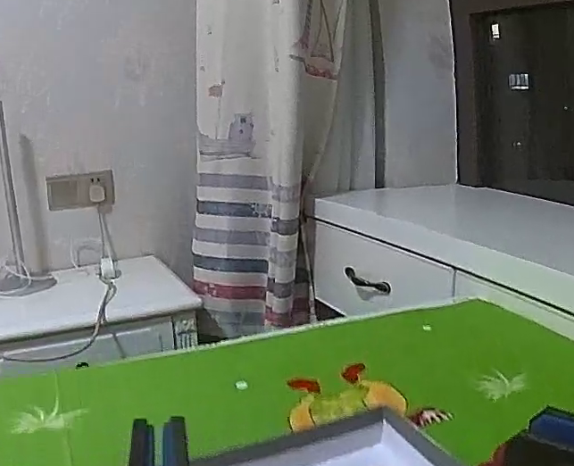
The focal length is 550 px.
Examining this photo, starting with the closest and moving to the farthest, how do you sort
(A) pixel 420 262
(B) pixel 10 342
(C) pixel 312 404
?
(C) pixel 312 404, (A) pixel 420 262, (B) pixel 10 342

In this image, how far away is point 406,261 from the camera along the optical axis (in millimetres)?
815

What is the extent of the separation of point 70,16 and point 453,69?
94.8cm

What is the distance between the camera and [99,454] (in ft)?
1.151

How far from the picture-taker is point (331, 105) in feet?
3.373

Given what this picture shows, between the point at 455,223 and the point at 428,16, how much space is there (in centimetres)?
58.5

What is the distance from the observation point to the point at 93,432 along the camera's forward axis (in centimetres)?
37.7

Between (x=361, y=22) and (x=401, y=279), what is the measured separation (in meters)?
0.537

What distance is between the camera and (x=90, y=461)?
0.342m

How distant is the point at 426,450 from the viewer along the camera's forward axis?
32.4 centimetres

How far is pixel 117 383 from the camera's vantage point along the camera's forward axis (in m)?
0.453

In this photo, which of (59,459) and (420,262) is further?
(420,262)

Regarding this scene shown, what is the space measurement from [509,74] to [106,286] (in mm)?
1033

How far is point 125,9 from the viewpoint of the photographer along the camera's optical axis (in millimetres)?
1341

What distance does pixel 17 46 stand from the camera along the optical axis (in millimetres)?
1233

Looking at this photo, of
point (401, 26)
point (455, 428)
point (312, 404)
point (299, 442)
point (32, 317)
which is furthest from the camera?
point (401, 26)

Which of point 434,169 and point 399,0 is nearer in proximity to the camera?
point 399,0

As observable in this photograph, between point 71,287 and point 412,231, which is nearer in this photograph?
point 412,231

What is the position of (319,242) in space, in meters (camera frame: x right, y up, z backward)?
(0.062, -0.017, -1.054)

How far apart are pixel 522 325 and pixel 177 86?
1.138m

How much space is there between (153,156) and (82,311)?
530 mm

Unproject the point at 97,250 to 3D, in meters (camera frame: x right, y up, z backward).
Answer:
(-0.502, -0.042, -1.412)

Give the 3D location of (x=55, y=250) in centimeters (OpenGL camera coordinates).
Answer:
(-60.4, -3.9, -136.0)
